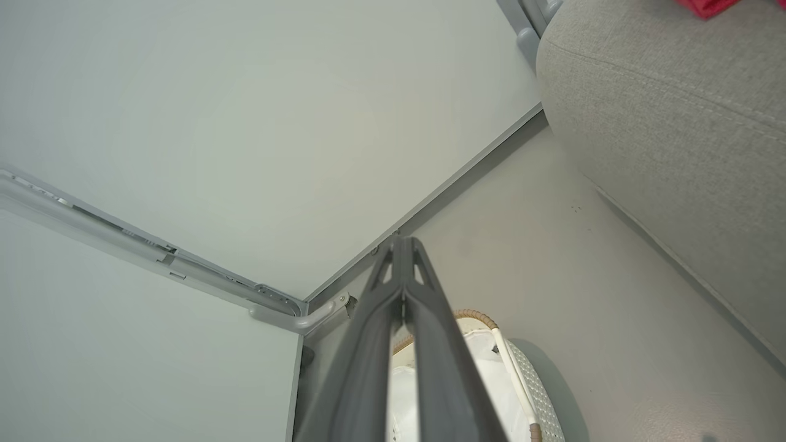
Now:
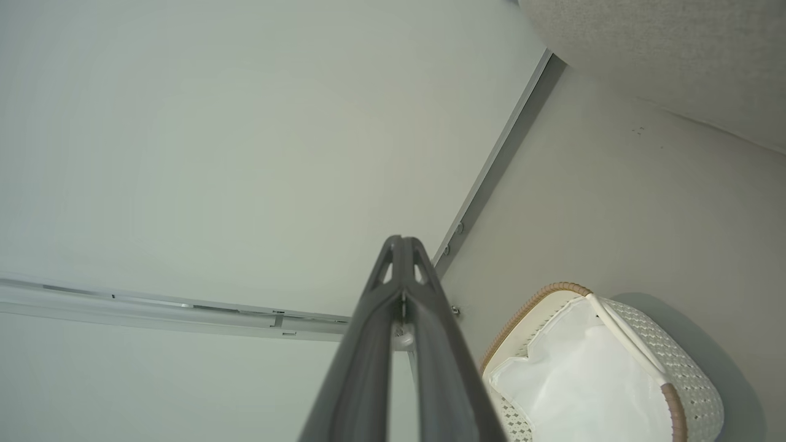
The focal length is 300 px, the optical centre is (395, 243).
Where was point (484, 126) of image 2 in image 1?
[456, 150]
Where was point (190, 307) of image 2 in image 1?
[69, 206]
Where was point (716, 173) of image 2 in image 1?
[620, 266]
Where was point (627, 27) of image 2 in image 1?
[621, 117]
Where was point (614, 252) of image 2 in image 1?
[522, 301]
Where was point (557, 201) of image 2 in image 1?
[490, 242]
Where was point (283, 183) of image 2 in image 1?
[238, 113]
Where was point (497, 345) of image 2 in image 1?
[397, 351]
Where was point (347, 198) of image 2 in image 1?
[302, 159]
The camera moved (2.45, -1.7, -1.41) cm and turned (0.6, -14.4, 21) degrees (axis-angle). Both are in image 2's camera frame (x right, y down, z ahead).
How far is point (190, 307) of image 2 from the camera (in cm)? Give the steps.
Same point in image 1: (69, 206)
Lens distortion: too large to triangulate
Depth ~ 83.5 cm
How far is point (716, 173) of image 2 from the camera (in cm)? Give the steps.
Same point in image 1: (620, 266)
Lens distortion: too large to triangulate
Depth ~ 38.7 cm
